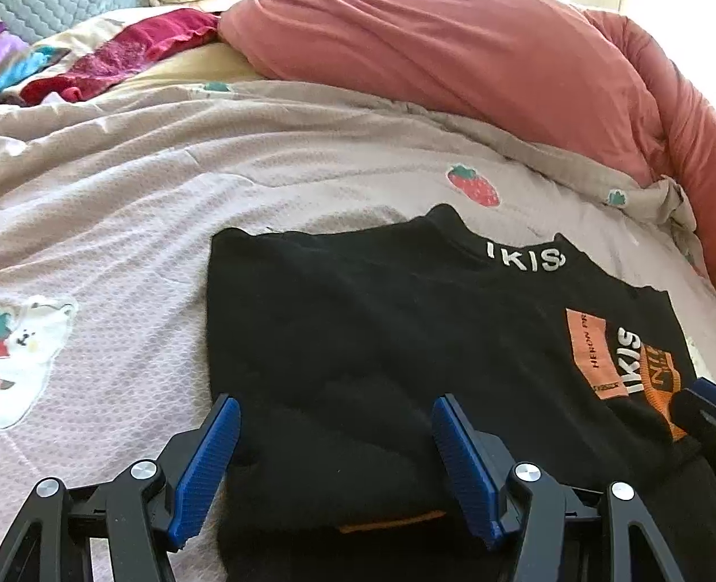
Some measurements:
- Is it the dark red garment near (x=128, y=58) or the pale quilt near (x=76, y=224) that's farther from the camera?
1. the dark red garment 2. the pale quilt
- 1
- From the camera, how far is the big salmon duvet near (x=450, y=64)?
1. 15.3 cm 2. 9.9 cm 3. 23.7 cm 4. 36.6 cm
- 4
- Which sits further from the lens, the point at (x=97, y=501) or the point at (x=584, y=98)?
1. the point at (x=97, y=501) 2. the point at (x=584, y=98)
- 2
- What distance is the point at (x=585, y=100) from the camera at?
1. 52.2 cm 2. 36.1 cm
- 2
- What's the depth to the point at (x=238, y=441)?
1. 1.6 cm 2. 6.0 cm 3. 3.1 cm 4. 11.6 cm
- 4
